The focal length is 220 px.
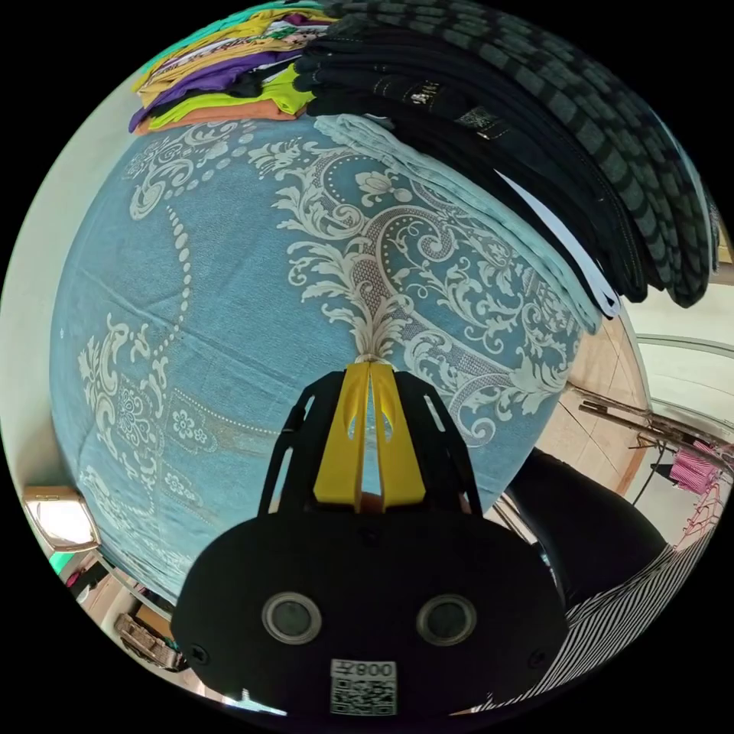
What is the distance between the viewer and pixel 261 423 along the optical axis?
0.26 metres

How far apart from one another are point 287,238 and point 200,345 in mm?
184

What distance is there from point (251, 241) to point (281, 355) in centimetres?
15.8

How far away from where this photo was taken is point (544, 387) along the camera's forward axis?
0.897 ft

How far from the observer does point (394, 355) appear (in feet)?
0.84

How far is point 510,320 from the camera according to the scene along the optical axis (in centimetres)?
25.7

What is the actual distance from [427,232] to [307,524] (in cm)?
30.4

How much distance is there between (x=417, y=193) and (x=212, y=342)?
34.0 cm

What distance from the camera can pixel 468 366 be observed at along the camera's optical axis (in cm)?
26.3

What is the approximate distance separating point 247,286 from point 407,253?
20.5 centimetres

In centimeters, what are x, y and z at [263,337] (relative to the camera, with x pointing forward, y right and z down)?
(24.3, -13.1, -4.4)

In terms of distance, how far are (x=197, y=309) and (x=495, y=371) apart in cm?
42.0

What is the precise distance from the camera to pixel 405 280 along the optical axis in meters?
0.24

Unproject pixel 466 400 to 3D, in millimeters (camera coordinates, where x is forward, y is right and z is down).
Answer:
(269, 130, 36)

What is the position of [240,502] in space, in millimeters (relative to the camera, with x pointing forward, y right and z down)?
(278, -214, 213)

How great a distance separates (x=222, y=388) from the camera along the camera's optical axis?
0.25 metres

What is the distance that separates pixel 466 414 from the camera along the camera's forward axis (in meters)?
0.27

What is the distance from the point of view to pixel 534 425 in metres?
0.28
